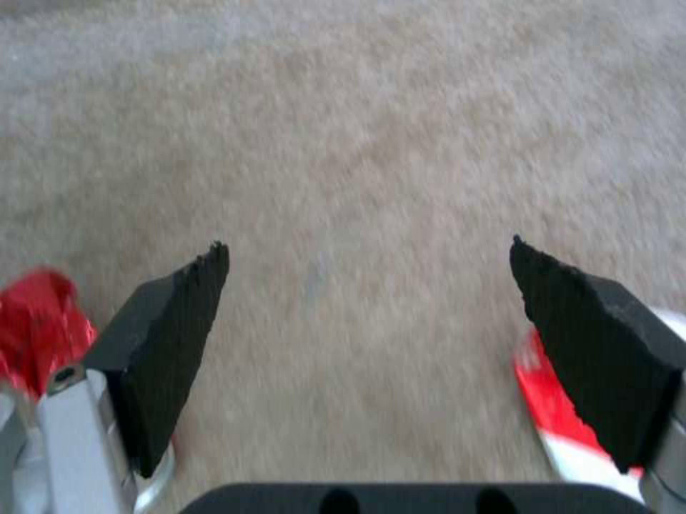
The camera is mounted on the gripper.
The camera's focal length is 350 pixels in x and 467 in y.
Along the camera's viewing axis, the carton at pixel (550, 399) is 21.5 centimeters out.
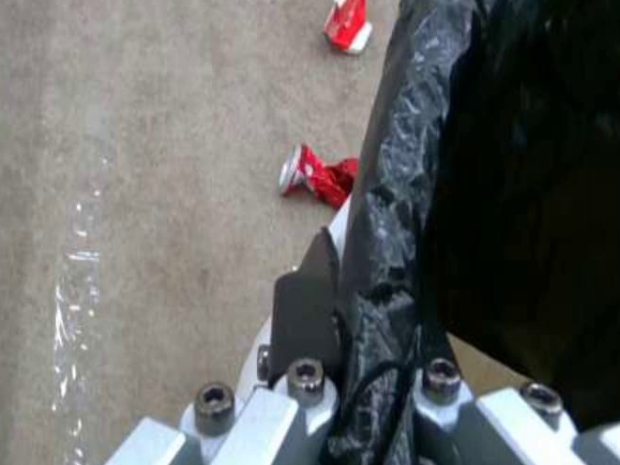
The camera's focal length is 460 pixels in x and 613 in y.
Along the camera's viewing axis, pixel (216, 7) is 76.6 centimeters out.
